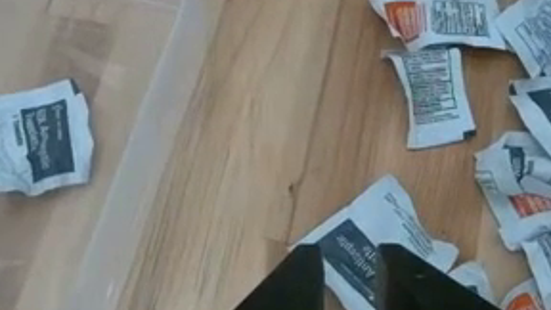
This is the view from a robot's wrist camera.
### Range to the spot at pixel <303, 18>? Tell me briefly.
294 millimetres from the camera.

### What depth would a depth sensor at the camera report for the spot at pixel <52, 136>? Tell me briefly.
267 millimetres or so.

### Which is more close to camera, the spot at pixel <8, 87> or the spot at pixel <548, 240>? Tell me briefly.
the spot at pixel <548, 240>

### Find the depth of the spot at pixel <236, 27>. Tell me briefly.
Approximately 294 millimetres.

